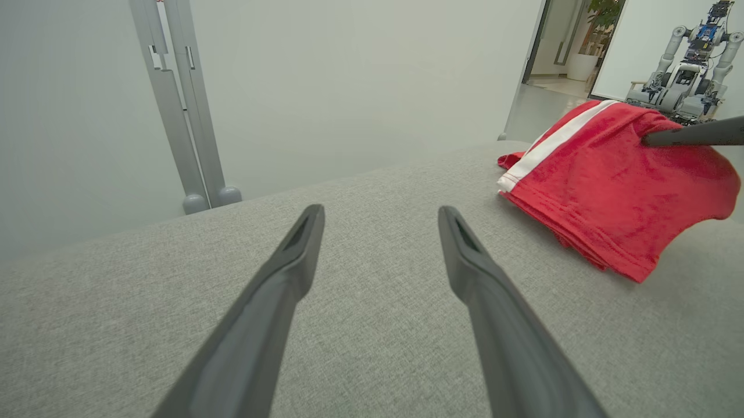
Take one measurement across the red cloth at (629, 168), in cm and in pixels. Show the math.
True span ≈ 14.9 cm
Opposite edges: (566, 245), (669, 120)
Span in the image = √((669 - 566)² + (245 - 120)²) = 162 px
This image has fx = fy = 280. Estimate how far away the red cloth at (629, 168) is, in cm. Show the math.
Distance from the camera = focal length · true span / span in the image = 280 · 14.9 / 162 = 25.8 cm
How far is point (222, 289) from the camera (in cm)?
20.1
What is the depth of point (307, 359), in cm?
16.2
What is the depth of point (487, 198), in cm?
33.9
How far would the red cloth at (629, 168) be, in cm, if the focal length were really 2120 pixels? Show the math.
Distance from the camera = focal length · true span / span in the image = 2120 · 14.9 / 162 = 195.0 cm
